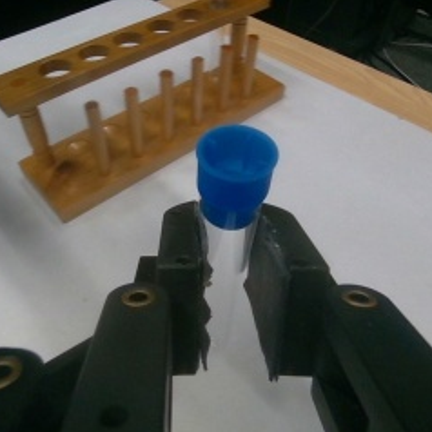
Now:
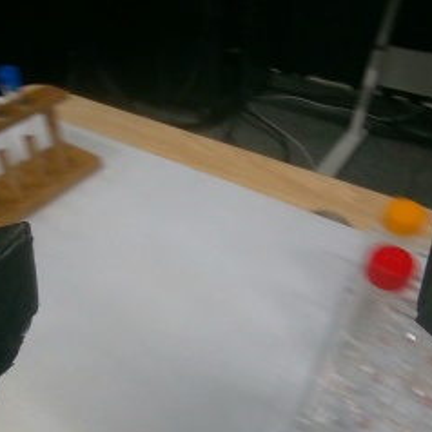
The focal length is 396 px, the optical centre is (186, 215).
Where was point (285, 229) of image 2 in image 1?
out of view
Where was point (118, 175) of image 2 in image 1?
[302, 109]
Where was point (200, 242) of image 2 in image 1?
[416, 209]
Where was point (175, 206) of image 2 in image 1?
[377, 158]
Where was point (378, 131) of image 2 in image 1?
out of view
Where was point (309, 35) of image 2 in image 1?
out of view
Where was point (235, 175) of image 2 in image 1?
out of view
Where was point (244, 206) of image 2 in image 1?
out of view
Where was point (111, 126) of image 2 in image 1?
[279, 50]
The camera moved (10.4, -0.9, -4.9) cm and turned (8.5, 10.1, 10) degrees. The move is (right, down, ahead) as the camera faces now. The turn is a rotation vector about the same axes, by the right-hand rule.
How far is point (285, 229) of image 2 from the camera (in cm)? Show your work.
Same point in image 1: out of view, so can't triangulate
Depth ~ 37.4 cm
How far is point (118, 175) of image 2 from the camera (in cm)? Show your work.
Same point in image 1: (302, 109)
Lens distortion: small
Without the rotation = (302, 109) rotated by (-8.5, -10.1, -10) degrees = (213, 161)
Disparity in x = 213 - 118 = 95 px
Pixels from centre = 213 - 186 = 27 px
Depth = (focal length * move right - pixels from centre * move ahead) / disparity = (396 * 10.4 - 27 * (-4.9)) / 95 = (4118.4 - (-132.3)) / 95 = 4250.7 / 95 = 44.7 cm
